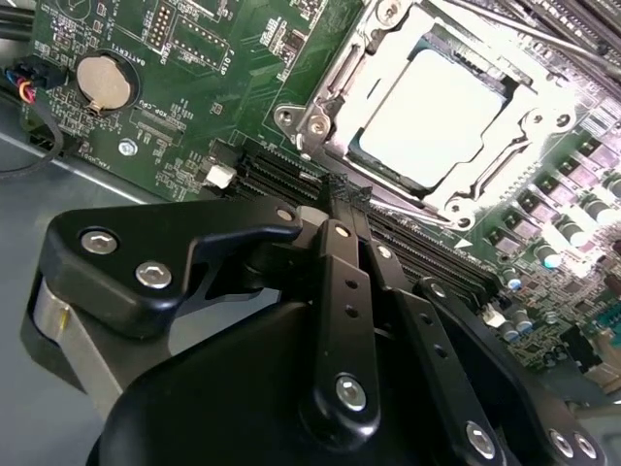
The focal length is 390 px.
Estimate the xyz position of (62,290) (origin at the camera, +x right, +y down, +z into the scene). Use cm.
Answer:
(-4.5, 1.1, 7.0)

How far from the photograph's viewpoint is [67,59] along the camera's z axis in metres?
0.146

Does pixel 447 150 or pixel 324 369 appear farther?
pixel 447 150

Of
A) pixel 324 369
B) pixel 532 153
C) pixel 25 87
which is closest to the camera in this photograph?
pixel 324 369

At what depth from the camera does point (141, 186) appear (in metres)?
0.175

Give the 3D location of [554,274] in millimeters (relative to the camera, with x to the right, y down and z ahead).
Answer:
(124, 22, 192)

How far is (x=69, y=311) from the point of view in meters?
0.071

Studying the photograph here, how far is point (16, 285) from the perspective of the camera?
223 mm

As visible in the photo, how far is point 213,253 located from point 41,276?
35mm

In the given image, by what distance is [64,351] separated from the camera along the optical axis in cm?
7.4

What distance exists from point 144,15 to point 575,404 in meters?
0.263

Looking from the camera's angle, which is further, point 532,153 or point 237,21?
point 532,153

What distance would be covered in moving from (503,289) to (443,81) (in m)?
0.108

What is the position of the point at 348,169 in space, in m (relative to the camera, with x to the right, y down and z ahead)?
(0.017, -0.026, 0.163)

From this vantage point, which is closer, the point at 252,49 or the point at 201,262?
the point at 201,262

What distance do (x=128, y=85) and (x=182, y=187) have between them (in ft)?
0.156

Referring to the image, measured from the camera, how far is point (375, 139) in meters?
0.149

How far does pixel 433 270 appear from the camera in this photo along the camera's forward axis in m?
0.191

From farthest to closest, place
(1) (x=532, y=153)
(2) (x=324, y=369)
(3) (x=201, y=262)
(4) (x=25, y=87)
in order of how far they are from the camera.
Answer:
(1) (x=532, y=153), (4) (x=25, y=87), (3) (x=201, y=262), (2) (x=324, y=369)

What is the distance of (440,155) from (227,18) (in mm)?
94

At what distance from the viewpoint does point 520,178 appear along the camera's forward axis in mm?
163

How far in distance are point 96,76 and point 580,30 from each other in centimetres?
17.4

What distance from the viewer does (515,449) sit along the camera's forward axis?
0.264 feet
